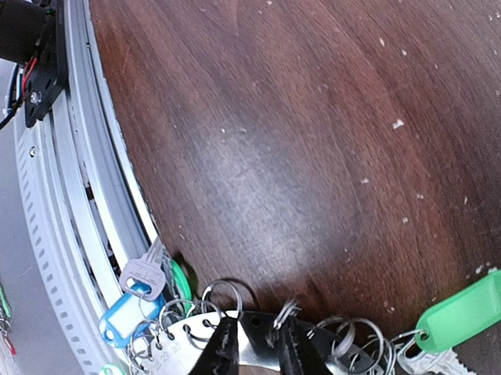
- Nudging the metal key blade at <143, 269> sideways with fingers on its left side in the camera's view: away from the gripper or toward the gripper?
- Toward the gripper.
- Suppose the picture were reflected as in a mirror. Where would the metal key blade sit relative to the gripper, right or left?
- Right.
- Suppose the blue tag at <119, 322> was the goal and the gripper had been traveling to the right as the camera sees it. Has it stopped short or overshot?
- Overshot.
